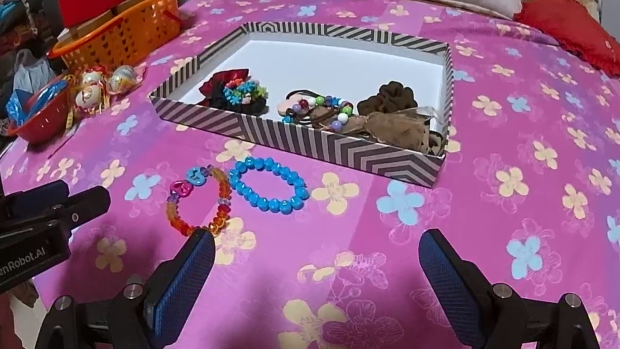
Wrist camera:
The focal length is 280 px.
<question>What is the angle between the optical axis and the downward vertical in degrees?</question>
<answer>40 degrees</answer>
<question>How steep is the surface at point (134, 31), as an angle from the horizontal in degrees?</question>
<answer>82 degrees</answer>
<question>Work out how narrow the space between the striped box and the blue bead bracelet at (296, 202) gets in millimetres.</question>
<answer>14 mm</answer>
